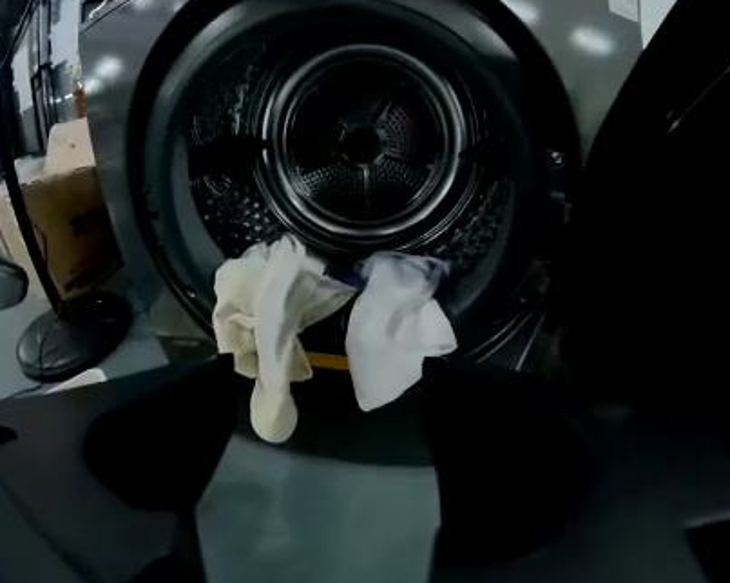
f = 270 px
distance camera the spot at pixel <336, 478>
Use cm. 49.3 cm.
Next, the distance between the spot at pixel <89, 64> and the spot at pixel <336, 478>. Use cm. 73.2 cm.
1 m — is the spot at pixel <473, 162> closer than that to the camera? Yes.
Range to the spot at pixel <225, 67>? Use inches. 7.0 in.
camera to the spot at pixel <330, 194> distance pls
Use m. 0.685 m.
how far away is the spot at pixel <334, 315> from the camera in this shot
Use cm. 35.7 cm.
